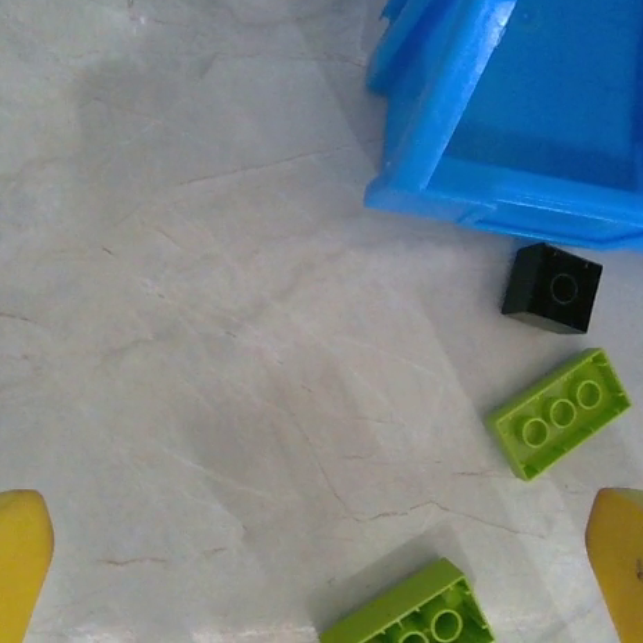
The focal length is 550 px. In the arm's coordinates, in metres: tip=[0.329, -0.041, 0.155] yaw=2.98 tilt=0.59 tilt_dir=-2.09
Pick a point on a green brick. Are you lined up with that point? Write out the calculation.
Green brick: at (557, 413)
Spot straight below the gripper: (241, 430)
Gap right in the picture ≈ 0.143 m
Gap up in the picture ≈ 0.004 m
Picture right, in the arm's axes = (cos(yaw), sin(yaw)) = (cos(2.98), sin(2.98)) = (-0.987, 0.161)
Picture up, in the arm's axes = (-sin(yaw), cos(yaw)) = (-0.161, -0.987)
Move = gap right · picture right + gap up · picture up = 0.143 · (-0.987, 0.161) + 0.004 · (-0.161, -0.987) = (-0.142, 0.019) m
Goal = tip + move = (0.329, -0.041) + (-0.142, 0.019) = (0.187, -0.022) m
Distance to move = √((-0.142)² + 0.019²) = 0.143 m
Lined up (within 0.02 m)? 0.143 ≥ 0.02, so no
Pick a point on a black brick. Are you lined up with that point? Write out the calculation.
Black brick: at (553, 288)
Spot straight below the gripper: (241, 430)
Gap right in the picture ≈ 0.131 m
Gap up in the picture ≈ 0.059 m
Picture right, in the arm's axes = (cos(yaw), sin(yaw)) = (cos(2.98), sin(2.98)) = (-0.987, 0.161)
Picture up, in the arm's axes = (-sin(yaw), cos(yaw)) = (-0.161, -0.987)
Move = gap right · picture right + gap up · picture up = 0.131 · (-0.987, 0.161) + 0.059 · (-0.161, -0.987) = (-0.139, -0.037) m
Goal = tip + move = (0.329, -0.041) + (-0.139, -0.037) = (0.190, -0.078) m
Distance to move = √((-0.139)² + (-0.037)²) = 0.144 m
Lined up (within 0.02 m)? 0.144 ≥ 0.02, so no
